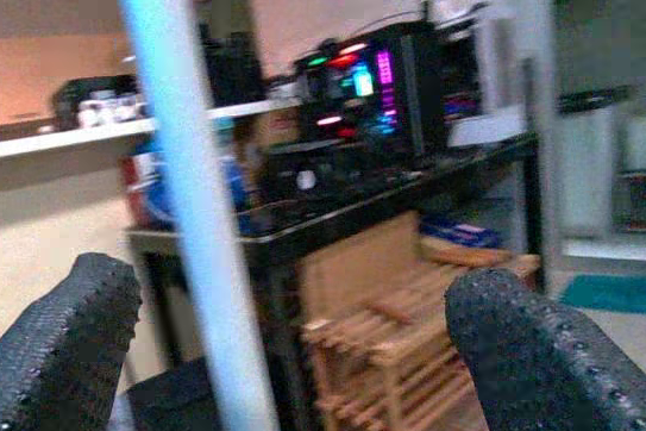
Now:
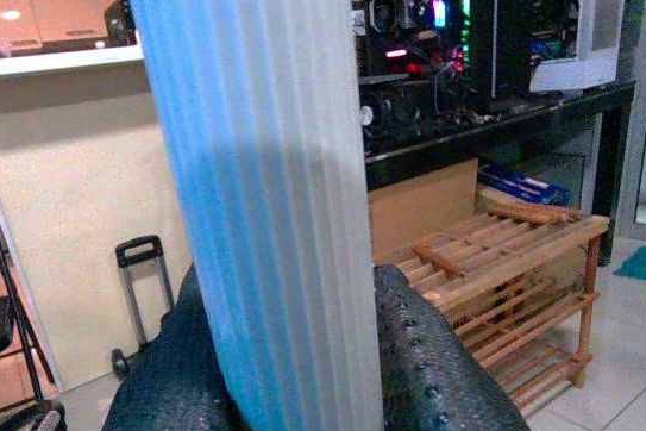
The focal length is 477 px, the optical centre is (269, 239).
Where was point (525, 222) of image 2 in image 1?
[463, 266]
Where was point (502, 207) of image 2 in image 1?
[441, 254]
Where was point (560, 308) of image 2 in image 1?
hidden
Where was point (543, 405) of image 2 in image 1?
out of view
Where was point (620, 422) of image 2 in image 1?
out of view
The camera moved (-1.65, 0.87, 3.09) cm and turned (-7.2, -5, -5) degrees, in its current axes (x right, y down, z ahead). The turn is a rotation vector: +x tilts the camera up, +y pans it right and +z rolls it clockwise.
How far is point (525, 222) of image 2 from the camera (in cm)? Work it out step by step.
Match in image 1: (463, 266)
Lens distortion: small
Without the rotation = (463, 266) rotated by (7.2, 5, 5) degrees = (512, 225)
Shift in x = 512 - 525 = -13 px
Pixels from centre = 512 - 269 = 243 px
Depth = (focal length * move right - pixels from centre * move ahead) / shift = (477 * (-1.65) - 243 * 3.09) / (-13) = (-787.05 - 750.87) / (-13) = -1537.92 / (-13) = 118.3 cm
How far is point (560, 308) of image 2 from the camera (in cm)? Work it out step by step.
Match in image 1: hidden, so can't triangulate
Depth ≈ 112.9 cm
